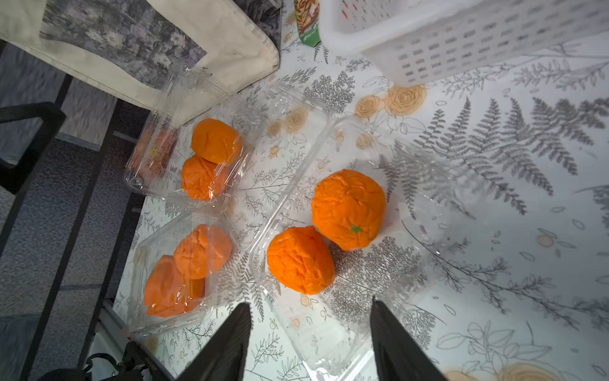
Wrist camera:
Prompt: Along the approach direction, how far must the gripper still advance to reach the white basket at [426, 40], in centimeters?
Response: 13.0 cm

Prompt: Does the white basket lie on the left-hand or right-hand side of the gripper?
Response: right

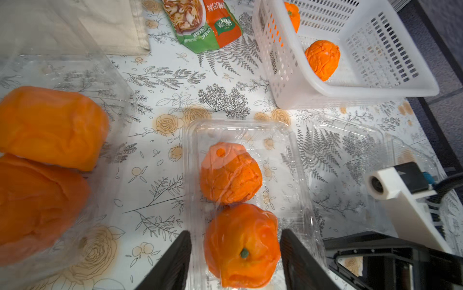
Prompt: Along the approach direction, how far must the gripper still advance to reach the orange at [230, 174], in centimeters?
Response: 7.5 cm

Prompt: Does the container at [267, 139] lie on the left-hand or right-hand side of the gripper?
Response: right

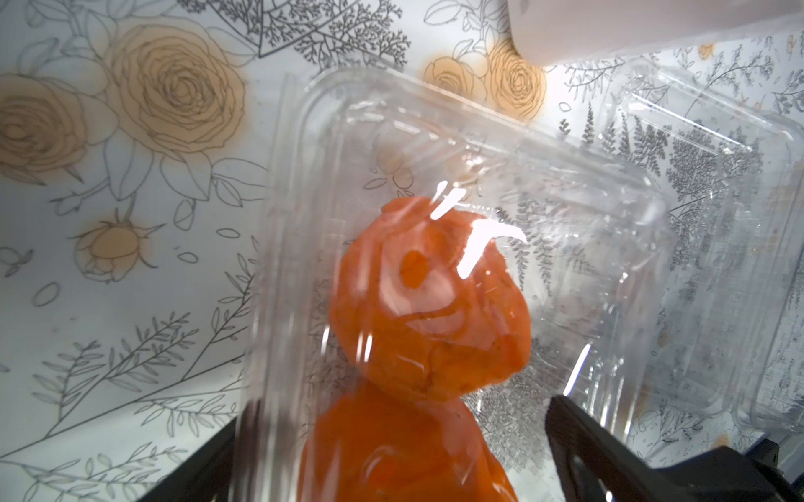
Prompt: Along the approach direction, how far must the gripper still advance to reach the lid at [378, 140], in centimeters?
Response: 6.8 cm

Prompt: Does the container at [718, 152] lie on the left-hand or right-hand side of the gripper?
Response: right

